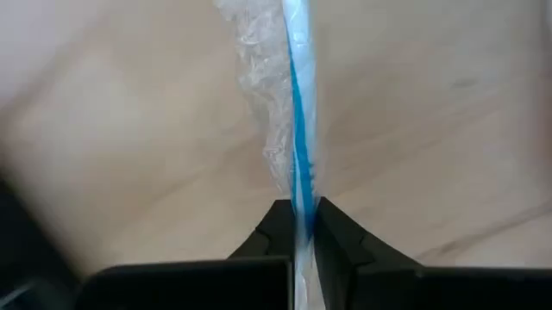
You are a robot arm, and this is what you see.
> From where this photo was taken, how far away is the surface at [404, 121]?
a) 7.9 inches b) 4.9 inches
b) 4.9 inches
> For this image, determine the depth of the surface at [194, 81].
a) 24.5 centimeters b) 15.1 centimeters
b) 15.1 centimeters
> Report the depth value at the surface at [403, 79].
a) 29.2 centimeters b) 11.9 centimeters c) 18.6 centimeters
b) 11.9 centimeters
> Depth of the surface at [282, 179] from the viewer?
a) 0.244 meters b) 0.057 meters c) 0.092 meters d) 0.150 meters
d) 0.150 meters
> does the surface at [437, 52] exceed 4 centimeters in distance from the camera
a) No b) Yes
b) Yes
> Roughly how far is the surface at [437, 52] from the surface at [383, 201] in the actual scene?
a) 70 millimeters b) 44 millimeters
a) 70 millimeters
